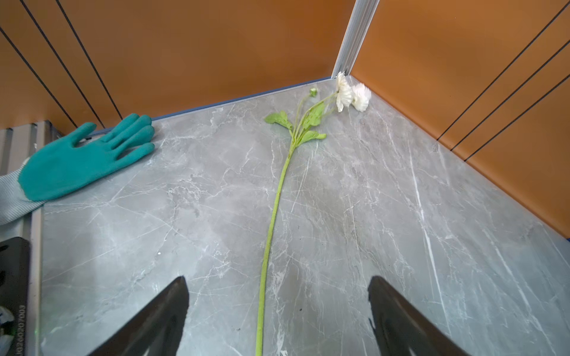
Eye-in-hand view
What is the separation between the fingertips and the green glove @ x=62, y=167 (centimeters)? Leave out the unit.

37.5

